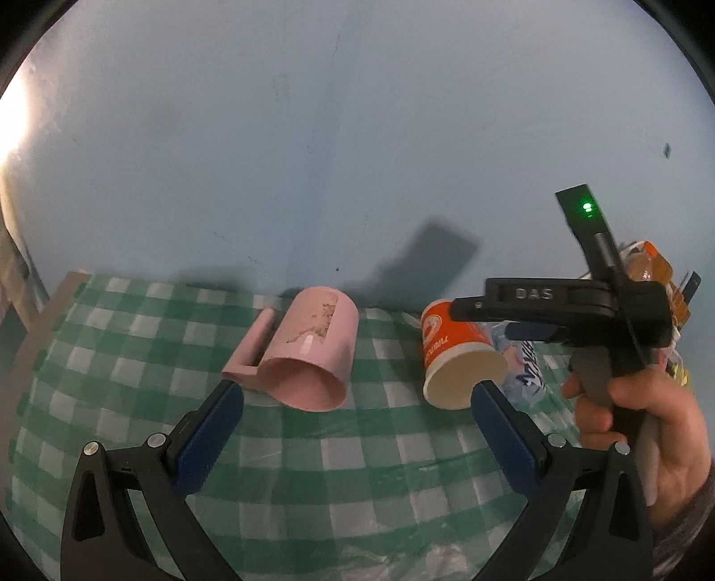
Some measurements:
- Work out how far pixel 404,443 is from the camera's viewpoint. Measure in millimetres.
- That's 228 mm.
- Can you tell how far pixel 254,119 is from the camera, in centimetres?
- About 19.4 cm from the camera.
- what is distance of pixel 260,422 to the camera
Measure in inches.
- Depth: 8.2 in.
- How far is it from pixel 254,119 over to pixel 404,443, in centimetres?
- It comes to 32.4 cm.
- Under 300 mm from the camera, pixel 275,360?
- yes
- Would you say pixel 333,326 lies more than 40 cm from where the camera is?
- no
